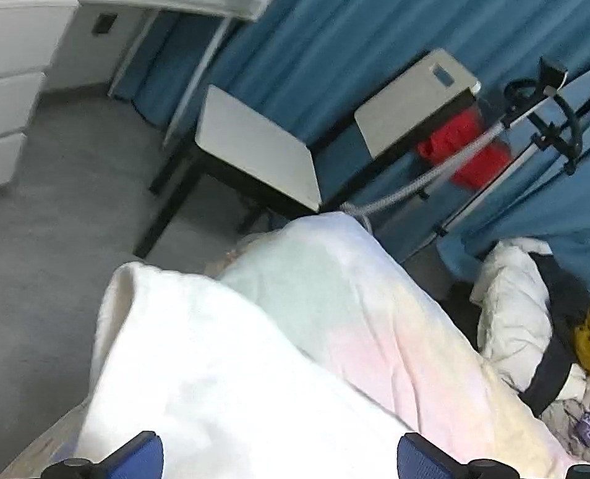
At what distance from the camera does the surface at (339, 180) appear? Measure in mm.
1693 mm
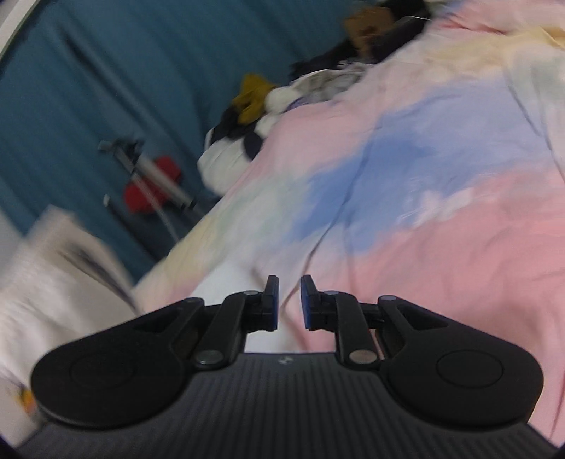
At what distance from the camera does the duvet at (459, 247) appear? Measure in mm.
209 mm
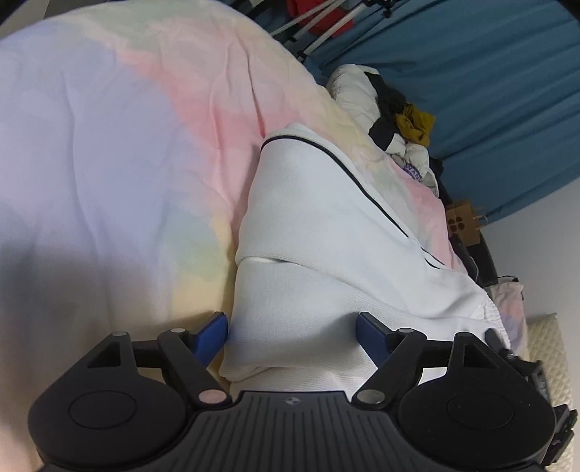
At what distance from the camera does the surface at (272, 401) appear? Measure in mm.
61 mm
